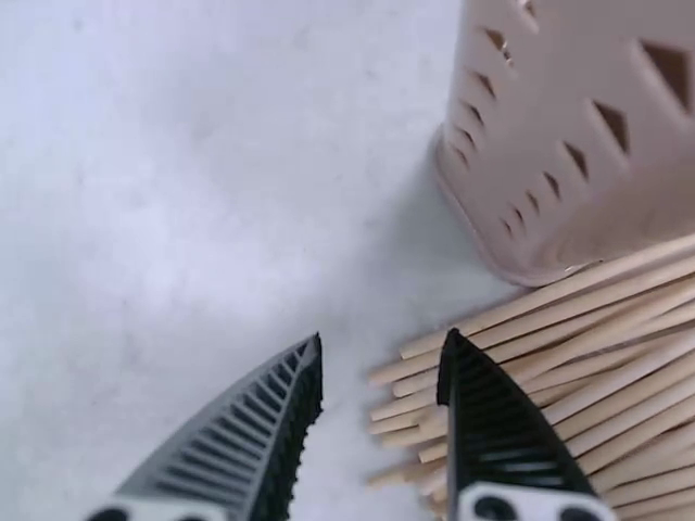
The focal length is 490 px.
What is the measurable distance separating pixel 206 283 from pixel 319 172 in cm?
6.0

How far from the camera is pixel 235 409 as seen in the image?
10.4 cm

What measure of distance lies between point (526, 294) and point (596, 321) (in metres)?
0.023

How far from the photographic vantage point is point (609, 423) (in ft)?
0.502

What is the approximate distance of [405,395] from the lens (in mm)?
170

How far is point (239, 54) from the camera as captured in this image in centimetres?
19.3

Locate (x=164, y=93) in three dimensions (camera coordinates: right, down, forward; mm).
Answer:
(-68, -64, 196)

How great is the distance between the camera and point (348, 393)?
0.575 ft

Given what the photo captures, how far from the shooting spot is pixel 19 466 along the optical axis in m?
0.189

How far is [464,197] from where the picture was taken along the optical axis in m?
0.164

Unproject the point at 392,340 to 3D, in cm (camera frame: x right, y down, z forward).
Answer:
(2.0, 3.0, 17.5)

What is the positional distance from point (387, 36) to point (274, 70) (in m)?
0.045

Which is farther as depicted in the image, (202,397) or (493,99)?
(202,397)

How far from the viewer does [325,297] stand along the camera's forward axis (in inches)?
7.07

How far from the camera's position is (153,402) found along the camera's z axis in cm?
18.5

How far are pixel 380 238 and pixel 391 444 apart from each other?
72 mm

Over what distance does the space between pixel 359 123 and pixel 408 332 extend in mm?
79

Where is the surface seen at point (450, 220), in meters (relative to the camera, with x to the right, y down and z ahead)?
(0.041, -0.012, 0.177)

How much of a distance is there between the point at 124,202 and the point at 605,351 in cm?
18.0

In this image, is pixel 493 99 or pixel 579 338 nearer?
pixel 493 99
